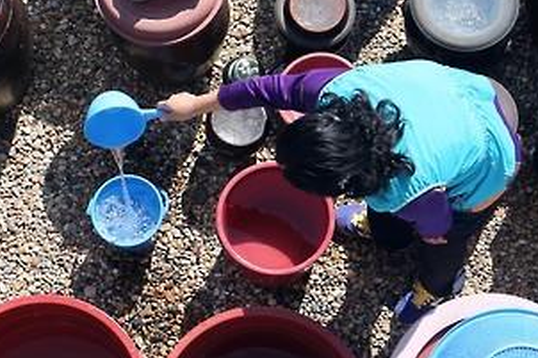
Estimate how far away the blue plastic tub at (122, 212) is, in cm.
317.4
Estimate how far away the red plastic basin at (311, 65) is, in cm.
321.3
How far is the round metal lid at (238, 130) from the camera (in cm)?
324.0
